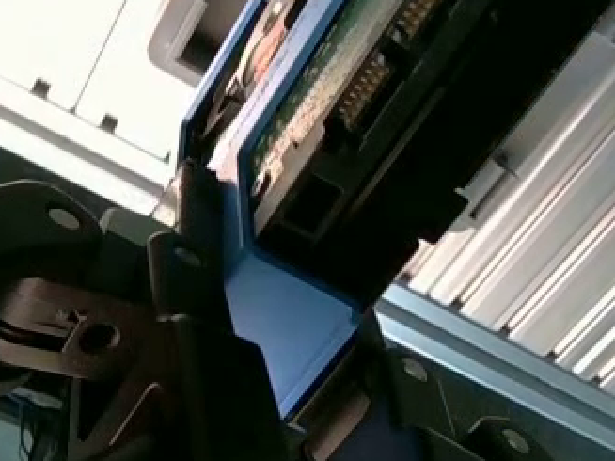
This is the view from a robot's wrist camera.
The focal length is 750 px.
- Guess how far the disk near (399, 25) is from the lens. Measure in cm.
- 11.5 centimeters from the camera.
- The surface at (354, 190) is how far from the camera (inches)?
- 4.7 inches, roughly.
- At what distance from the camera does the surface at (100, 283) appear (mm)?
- Around 107 millimeters.
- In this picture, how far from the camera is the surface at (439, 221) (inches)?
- The camera is 4.8 inches from the surface at (439, 221).
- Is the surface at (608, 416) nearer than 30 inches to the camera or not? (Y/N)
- Y
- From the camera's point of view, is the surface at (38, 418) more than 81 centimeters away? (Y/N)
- Y
